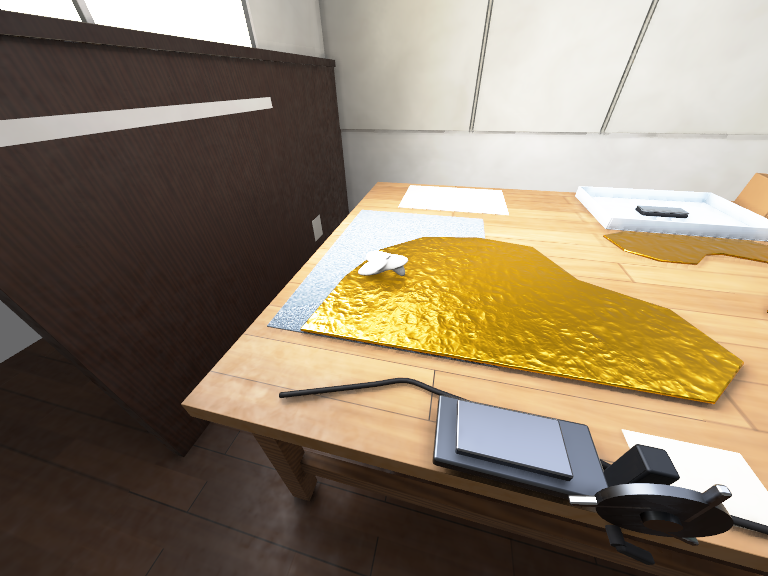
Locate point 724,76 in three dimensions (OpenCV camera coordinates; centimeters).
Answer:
(194.6, -120.9, 155.6)

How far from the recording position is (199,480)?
108.1cm

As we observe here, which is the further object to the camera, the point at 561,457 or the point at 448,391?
the point at 448,391

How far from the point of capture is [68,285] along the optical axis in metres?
0.720

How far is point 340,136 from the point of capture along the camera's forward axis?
7.326 ft

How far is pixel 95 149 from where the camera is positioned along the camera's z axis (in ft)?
2.421

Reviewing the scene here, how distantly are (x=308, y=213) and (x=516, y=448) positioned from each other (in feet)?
5.930

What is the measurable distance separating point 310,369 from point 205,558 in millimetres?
867

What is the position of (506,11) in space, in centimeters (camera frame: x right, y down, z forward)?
(72.4, -163.3, 160.9)

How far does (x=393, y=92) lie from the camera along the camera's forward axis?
6.483ft

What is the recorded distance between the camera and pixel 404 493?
824mm

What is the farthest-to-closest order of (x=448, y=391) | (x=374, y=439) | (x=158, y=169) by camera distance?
1. (x=158, y=169)
2. (x=448, y=391)
3. (x=374, y=439)

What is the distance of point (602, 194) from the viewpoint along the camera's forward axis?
4.866 ft

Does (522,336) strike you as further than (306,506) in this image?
No

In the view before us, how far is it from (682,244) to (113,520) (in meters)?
2.355

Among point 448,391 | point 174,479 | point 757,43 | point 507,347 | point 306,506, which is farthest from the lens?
point 757,43

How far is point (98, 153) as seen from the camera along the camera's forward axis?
0.745 m

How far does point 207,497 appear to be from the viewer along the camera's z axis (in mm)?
1036

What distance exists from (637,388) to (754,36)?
90.42 inches

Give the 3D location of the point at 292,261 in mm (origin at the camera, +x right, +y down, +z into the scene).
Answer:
(-595, -172, 1772)

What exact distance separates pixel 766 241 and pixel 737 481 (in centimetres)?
123.2

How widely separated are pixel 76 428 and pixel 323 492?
121.2 cm

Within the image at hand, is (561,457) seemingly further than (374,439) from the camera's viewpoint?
No
